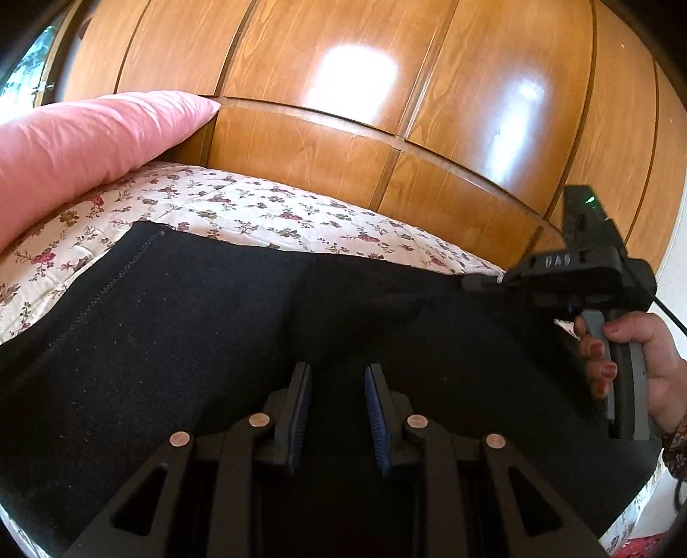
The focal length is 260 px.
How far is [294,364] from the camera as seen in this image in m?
0.122

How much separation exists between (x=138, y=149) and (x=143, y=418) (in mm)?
378

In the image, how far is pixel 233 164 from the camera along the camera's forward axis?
479mm

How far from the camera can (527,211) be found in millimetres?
466

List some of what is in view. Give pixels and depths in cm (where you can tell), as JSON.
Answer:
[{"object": "floral bedspread", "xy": [258, 210], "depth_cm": 31.1}, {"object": "pink pillow", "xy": [77, 142]}]

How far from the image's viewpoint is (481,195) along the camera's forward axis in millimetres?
466

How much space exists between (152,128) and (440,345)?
46.1 cm

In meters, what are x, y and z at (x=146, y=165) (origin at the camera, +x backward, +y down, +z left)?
(-0.362, -0.255, 0.379)

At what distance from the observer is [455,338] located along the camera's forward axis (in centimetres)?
17.0

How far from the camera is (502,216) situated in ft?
1.584

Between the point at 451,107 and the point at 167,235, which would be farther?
the point at 451,107

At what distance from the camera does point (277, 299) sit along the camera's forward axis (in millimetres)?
147

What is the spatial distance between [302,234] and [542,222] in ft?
1.855

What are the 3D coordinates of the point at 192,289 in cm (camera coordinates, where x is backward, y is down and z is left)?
(-13.1, -0.3, 8.3)

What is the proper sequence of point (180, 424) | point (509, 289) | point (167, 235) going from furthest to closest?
point (509, 289)
point (167, 235)
point (180, 424)

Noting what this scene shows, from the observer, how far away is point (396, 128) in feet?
1.382

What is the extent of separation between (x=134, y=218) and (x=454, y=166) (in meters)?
0.539

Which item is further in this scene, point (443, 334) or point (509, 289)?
point (509, 289)
